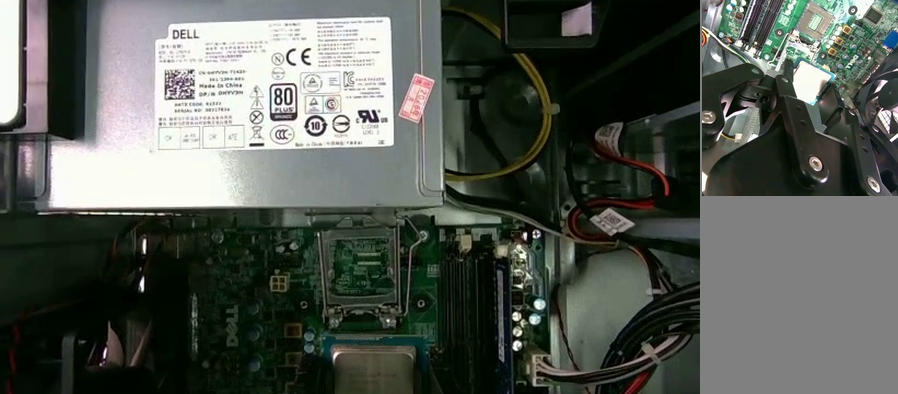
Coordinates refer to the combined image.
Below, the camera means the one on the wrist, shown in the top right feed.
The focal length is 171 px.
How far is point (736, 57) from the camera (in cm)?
28.1
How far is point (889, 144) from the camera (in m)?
0.11
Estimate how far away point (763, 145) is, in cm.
6.8
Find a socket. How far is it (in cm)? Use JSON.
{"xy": [815, 18], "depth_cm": 23.7}
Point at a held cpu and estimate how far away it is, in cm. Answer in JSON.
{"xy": [810, 80], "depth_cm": 14.9}
